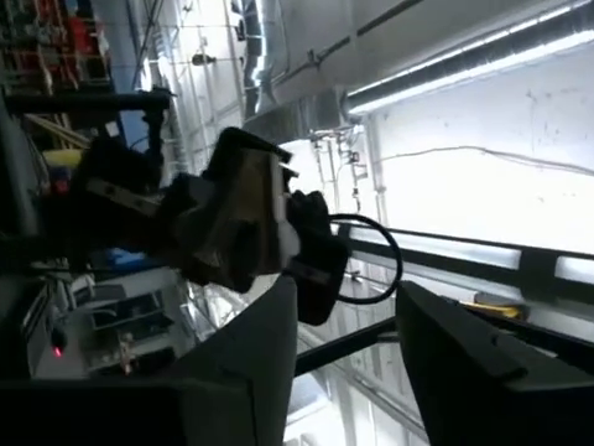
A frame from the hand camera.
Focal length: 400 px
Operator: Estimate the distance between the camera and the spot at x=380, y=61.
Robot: Around 2.90 meters
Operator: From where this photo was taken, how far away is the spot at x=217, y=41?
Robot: Around 4.65 meters
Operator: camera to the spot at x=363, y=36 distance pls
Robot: Around 3.07 meters
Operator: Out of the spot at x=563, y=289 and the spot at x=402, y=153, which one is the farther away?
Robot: The spot at x=402, y=153
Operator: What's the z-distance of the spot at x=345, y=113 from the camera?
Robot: Around 3.14 meters
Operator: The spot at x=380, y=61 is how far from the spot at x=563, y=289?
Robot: Around 1.99 meters
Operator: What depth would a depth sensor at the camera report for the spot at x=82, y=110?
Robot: Around 1.10 meters
